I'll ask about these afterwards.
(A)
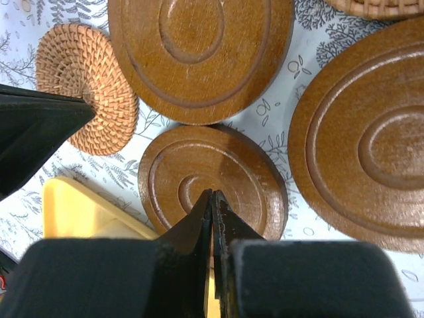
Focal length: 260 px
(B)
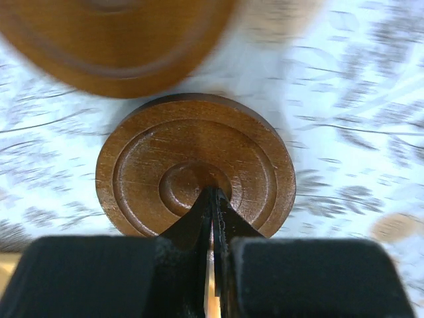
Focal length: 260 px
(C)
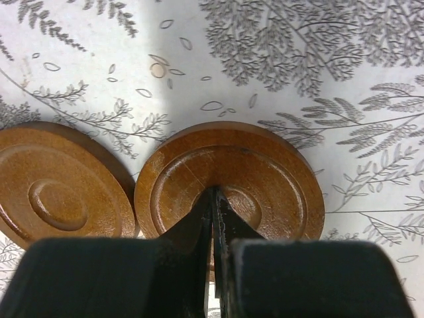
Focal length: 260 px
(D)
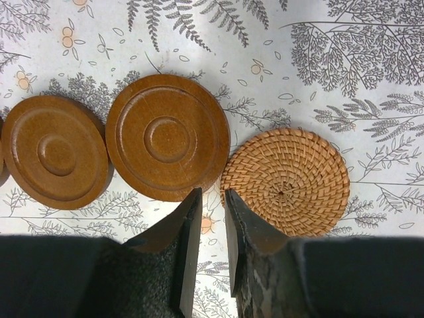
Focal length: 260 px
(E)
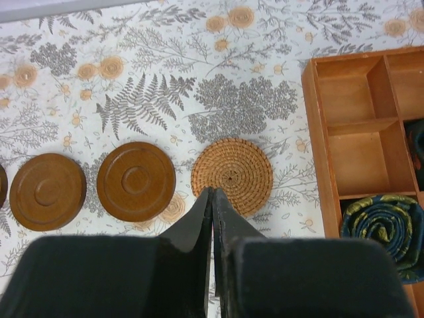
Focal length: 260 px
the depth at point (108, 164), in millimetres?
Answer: The depth is 358 mm.
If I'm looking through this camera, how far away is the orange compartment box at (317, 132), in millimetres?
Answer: Somewhere near 315 mm.
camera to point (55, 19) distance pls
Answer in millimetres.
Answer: 433 mm.
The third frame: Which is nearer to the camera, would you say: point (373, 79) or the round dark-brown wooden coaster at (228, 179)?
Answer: The nearer one is point (373, 79).
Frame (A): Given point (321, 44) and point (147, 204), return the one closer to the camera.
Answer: It's point (321, 44).
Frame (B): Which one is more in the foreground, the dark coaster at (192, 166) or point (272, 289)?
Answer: Point (272, 289) is closer.
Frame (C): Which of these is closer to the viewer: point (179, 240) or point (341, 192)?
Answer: Point (179, 240).
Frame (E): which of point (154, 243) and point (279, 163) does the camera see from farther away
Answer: Point (279, 163) is further.
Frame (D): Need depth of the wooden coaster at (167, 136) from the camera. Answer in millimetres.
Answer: Roughly 222 mm from the viewpoint.
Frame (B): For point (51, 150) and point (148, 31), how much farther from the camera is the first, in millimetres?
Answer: Roughly 36 mm farther from the camera.
